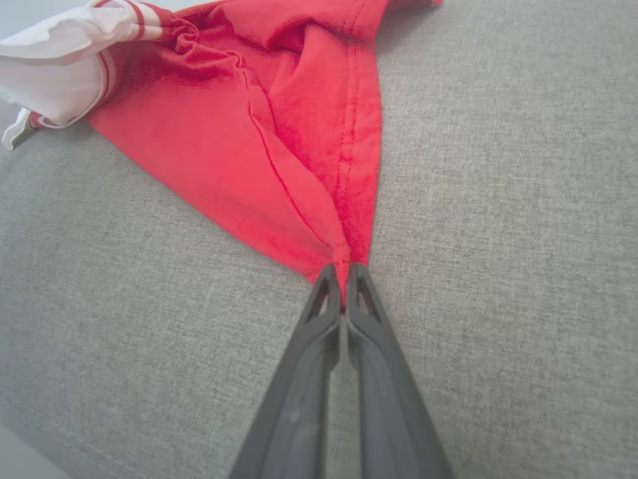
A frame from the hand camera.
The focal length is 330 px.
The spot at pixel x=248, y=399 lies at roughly 111 millimetres from the camera.
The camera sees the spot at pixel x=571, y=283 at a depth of 92 millimetres.
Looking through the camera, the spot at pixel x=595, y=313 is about 85 millimetres away.
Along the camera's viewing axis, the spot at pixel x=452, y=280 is 107 millimetres out.
